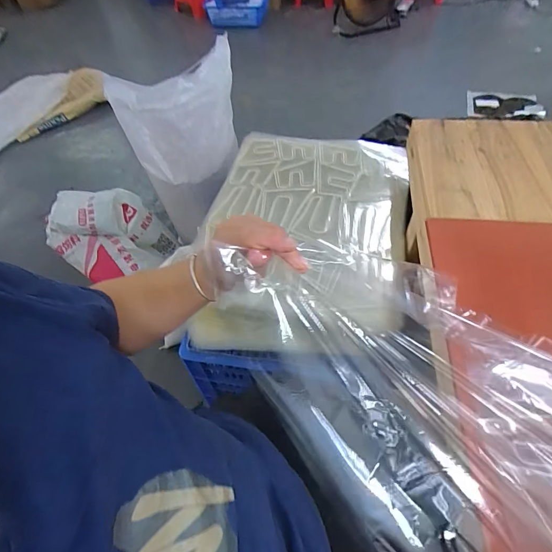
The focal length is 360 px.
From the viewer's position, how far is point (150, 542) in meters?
0.221

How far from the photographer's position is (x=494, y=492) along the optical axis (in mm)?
345

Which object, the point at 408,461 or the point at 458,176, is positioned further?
the point at 458,176

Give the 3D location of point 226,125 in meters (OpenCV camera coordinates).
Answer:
(-0.151, -0.459, 1.103)

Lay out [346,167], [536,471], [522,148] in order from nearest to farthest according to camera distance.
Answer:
[536,471]
[522,148]
[346,167]

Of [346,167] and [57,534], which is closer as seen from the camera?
[57,534]

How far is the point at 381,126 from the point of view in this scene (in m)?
1.142

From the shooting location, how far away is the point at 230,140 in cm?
113.4

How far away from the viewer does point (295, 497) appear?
1.286ft

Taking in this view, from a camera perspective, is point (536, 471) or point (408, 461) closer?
point (408, 461)

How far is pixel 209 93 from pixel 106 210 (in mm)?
596

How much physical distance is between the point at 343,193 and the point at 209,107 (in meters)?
0.512

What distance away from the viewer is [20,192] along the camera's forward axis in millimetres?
1858

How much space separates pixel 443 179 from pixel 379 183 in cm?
21.4

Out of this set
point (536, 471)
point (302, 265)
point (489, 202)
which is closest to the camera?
point (302, 265)

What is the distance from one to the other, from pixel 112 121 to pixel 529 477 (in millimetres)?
2732

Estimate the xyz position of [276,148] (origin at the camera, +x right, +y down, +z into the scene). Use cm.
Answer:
(0.0, -36.0, 101.7)

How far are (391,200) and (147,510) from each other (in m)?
0.769

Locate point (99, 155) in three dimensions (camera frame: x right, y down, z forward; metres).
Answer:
(-1.160, -0.792, 2.379)

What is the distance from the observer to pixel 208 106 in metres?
1.070

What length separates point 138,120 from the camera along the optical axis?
1112 millimetres

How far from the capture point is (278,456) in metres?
0.430

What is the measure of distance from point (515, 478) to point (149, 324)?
41.6cm
